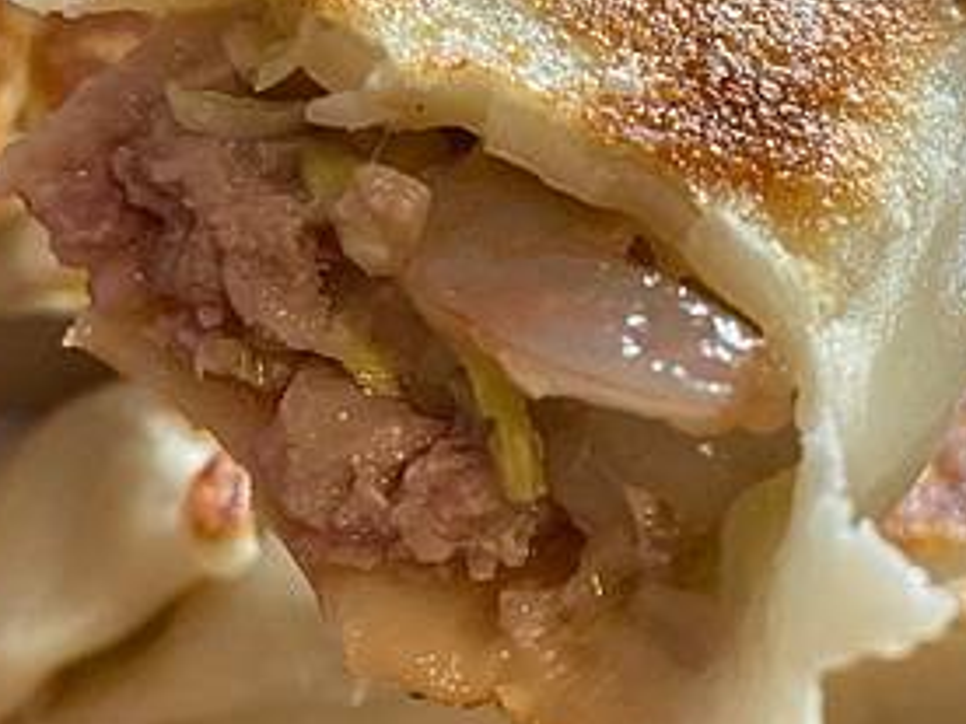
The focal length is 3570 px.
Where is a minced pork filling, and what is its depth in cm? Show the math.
Position in the image: (404, 327)
Endpoints: (40, 124), (726, 501)
Span in pixels = √((726 − 40)² + (501 − 124)²) = 783 px
Real span ≈ 4.3 cm
Depth = focal length × real span / span in pixels = 3570 × 4.3 / 783 = 19.6 cm
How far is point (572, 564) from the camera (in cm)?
20.0
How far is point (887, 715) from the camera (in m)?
0.247
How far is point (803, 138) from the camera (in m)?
0.191
